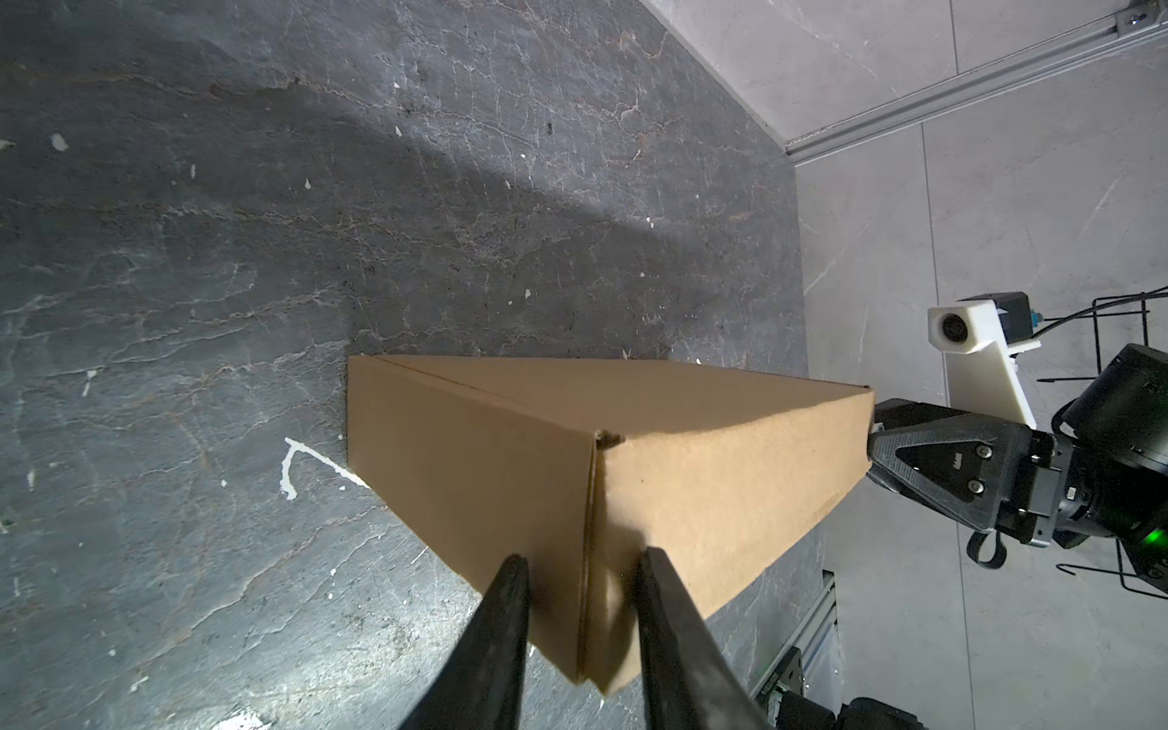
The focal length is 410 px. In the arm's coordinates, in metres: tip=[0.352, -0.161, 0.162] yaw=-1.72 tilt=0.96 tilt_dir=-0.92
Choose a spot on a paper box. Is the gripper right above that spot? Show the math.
Paper box: at (695, 454)
Where the gripper would land: (583, 580)
Error right in the image ≈ 0.023 m
Error up in the image ≈ 0.027 m
Image right, in the arm's axes = (cos(yaw), sin(yaw)) = (cos(-1.72), sin(-1.72)) = (-0.149, -0.989)
Image up, in the arm's axes = (-sin(yaw), cos(yaw)) = (0.989, -0.149)
Move = error right * image right + error up * image up = 0.023 * (-0.149, -0.989) + 0.027 * (0.989, -0.149) = (0.023, -0.027) m
New position = tip + move = (0.352, -0.161) + (0.023, -0.027) = (0.375, -0.188) m
Length of the move = sqrt(0.023^2 + (-0.027)^2) = 0.035 m
Lined up (within 0.02 m)? 0.035 >= 0.02, so no
